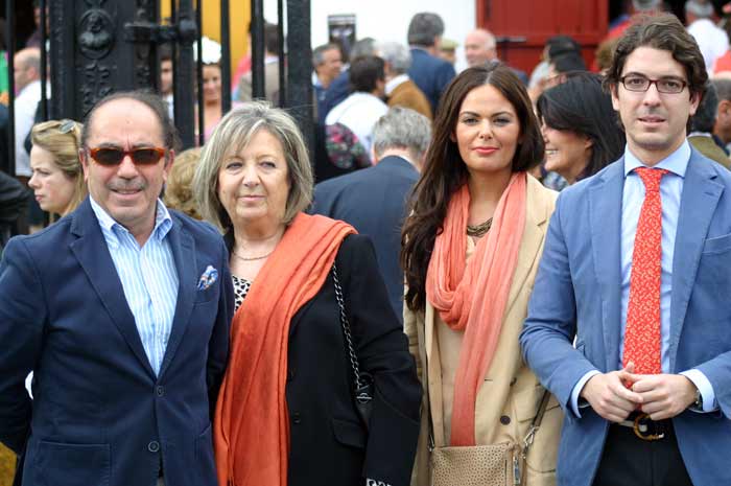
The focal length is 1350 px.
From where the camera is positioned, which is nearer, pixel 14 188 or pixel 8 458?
pixel 8 458

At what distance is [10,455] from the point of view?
5098 mm

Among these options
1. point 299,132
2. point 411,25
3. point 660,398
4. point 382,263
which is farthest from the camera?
point 411,25

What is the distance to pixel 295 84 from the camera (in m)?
6.11

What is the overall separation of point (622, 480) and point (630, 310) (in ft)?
1.64

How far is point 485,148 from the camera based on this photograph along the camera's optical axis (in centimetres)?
466

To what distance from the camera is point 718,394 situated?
3850 millimetres

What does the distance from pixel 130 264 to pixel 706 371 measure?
66.9 inches

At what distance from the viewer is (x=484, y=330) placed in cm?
443

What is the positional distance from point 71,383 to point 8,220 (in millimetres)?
3301

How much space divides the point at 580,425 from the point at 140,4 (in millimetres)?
2652

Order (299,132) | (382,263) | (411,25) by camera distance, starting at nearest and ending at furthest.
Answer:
(299,132)
(382,263)
(411,25)

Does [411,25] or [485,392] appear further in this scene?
[411,25]

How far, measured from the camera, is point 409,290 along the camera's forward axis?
4727mm

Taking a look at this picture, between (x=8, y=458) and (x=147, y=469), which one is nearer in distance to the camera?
(x=147, y=469)

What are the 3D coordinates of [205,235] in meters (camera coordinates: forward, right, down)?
(4.22, -0.50, -0.02)

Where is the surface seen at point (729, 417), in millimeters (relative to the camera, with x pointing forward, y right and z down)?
(3867, 1045, 501)

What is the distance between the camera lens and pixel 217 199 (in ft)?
15.5

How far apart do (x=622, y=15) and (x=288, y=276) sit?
12046 mm

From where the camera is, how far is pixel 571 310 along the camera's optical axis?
4258mm

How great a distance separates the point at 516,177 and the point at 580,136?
63 centimetres

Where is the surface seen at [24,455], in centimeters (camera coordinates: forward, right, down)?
(393, -99, 62)

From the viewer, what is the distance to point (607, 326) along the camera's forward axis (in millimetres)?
4020
